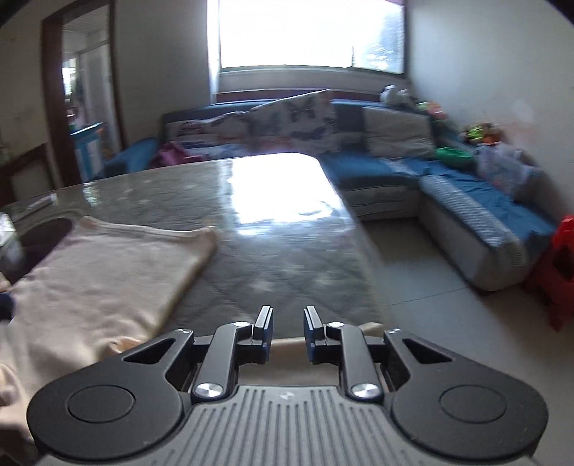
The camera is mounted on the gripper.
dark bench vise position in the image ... can't see any dark bench vise
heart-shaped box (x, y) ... heart-shaped box not found
glossy grey-green tabletop pixel ... (280, 186)
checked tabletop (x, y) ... not in frame
